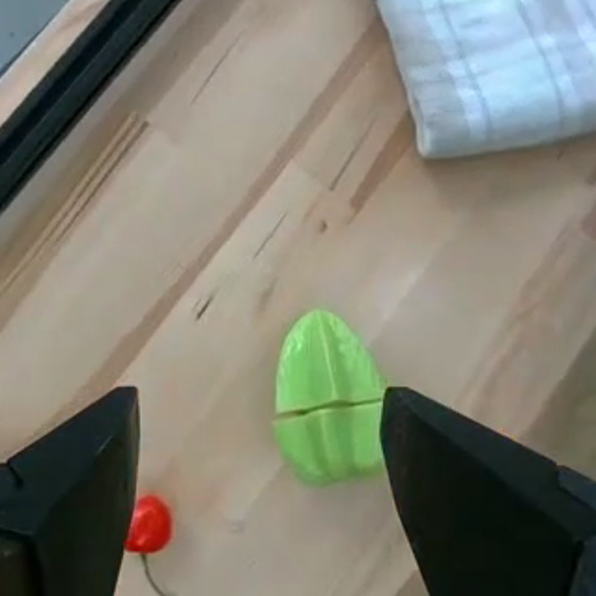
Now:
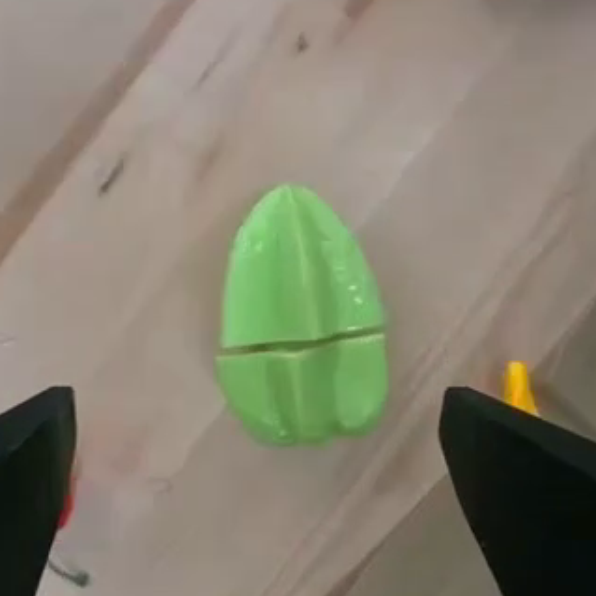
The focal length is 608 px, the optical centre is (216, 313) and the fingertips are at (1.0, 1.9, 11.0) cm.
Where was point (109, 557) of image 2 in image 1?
[196, 582]
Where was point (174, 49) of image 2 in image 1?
[243, 232]
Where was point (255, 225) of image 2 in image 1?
[295, 334]
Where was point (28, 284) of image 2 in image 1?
[148, 376]
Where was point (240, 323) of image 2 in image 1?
[286, 397]
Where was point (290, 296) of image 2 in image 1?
[318, 377]
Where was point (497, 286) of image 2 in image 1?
[475, 382]
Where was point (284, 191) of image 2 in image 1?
[314, 314]
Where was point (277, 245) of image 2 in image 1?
[309, 346]
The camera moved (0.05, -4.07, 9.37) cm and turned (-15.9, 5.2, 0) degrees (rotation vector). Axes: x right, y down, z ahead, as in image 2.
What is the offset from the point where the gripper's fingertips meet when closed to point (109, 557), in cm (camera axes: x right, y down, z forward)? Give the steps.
In image 1: (196, 582)
Lens distortion: small
Without the rotation = (196, 582) rotated by (15.9, -5.2, 0) degrees = (144, 399)
Shift in y = 399 - 557 = -158 px
Pixels from centre = 399 - 313 = 86 px
Depth = (focal length * move down - pixels from centre * move ahead) / shift = (608 * (-4.07) - 86 * 9.37) / (-158) = (-2474.56 - 805.82) / (-158) = -3280.38 / (-158) = 20.8 cm
Right of the camera = (x - centre x) * depth / focal length = (109 - 216) * 20.8 / 608 = -3.7 cm
Down from the camera = (y - centre y) * depth / focal length = (557 - 313) * 20.8 / 608 = 8.3 cm
From the fingertips = (right, down, depth) - fingertips = (-3.7, 8.3, 20.8) - (1.0, 1.9, 11.0) = (-4.7, 6.4, 9.8) cm
Between the fingers? no
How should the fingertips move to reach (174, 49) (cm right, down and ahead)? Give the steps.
In image 1: (243, 232)
Lens distortion: small, but the point shifts too little to triangulate reliably
Depth ~ 18.3 cm
Right of the camera = (x - centre x) * depth / focal length = (174 - 216) * 18.3 / 608 = -1.3 cm
Down from the camera = (y - centre y) * depth / focal length = (49 - 313) * 18.3 / 608 = -7.9 cm
From the fingertips = (right, down, depth) - fingertips = (-1.3, -7.9, 18.3) - (1.0, 1.9, 11.0) = (-2.3, -9.8, 7.3) cm
Between the fingers? no
